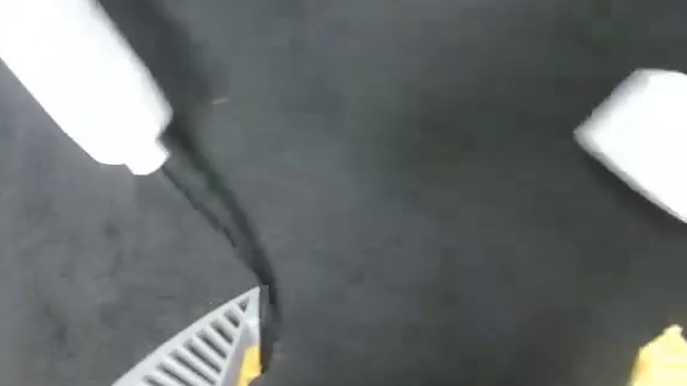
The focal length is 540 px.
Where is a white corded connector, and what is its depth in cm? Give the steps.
Position in the image: (43, 23)
Opposite edges: (44, 108), (125, 39)
Size in pixels = √((125 − 44)² + (108 − 39)²) = 106 px
True size ≈ 2.9 cm
Depth = focal length × true size / size in pixels = 540 × 2.9 / 106 = 14.8 cm
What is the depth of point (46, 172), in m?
0.179
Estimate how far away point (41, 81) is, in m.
0.142
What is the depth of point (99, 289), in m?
0.197
